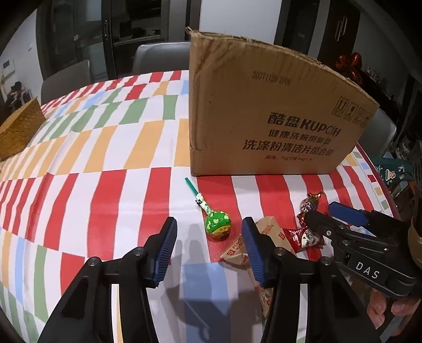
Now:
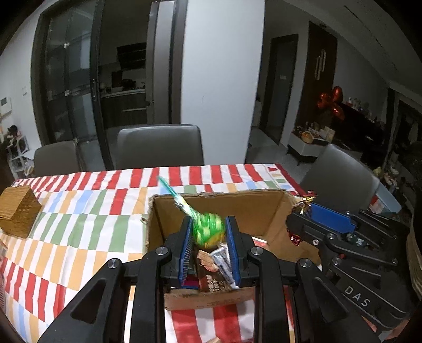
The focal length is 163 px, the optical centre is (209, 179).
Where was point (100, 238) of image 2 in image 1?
[111, 117]
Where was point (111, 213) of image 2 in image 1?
[126, 99]
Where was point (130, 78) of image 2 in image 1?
[140, 27]
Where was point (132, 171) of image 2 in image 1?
[151, 74]
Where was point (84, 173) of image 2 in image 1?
[97, 83]
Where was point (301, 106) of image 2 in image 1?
hidden
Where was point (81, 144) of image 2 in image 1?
hidden
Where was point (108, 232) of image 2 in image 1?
[121, 111]
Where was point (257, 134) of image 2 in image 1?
hidden
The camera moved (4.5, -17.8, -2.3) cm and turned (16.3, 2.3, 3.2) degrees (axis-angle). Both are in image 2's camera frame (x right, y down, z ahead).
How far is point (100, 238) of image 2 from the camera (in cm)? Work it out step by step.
In image 1: (111, 117)
Lens distortion: too large to triangulate
Depth by eye: about 31.0 cm
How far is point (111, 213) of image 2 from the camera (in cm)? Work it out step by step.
In image 1: (126, 99)
Lens distortion: too large to triangulate
Depth by eye: about 37.9 cm
